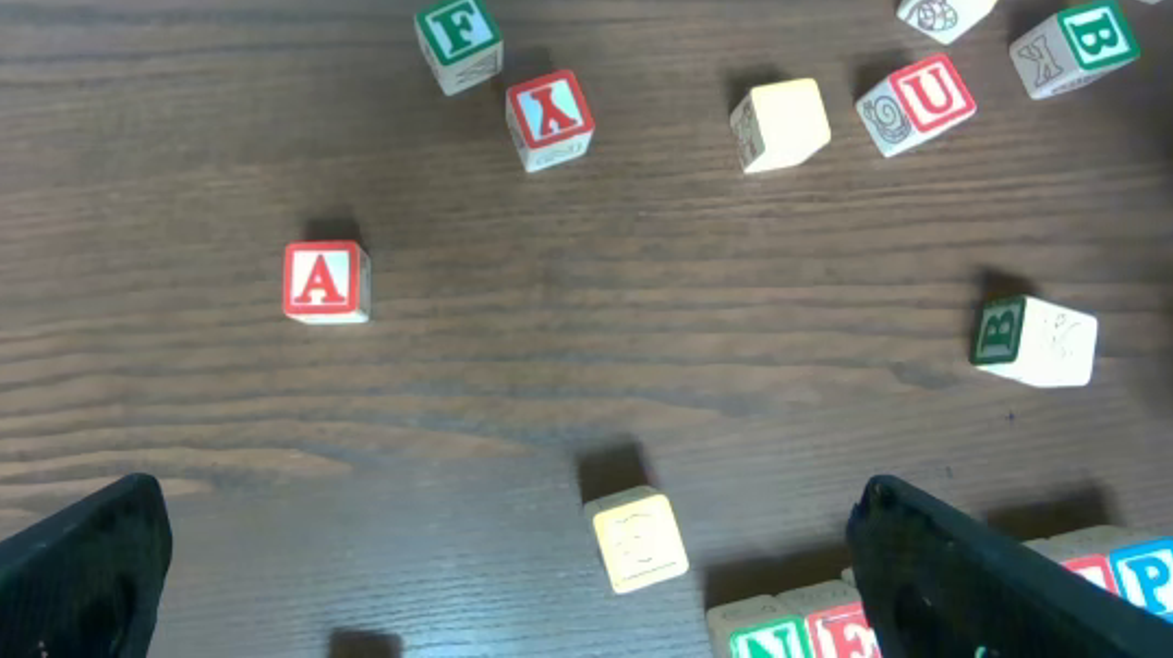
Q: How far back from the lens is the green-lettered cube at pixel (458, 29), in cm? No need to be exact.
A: 31
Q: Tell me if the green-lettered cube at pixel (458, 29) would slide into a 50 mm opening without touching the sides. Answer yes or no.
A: Yes.
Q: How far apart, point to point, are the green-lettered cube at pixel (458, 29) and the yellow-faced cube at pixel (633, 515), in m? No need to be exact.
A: 0.22
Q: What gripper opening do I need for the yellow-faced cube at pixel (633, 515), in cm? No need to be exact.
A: 3
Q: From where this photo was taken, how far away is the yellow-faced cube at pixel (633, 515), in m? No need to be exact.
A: 0.27
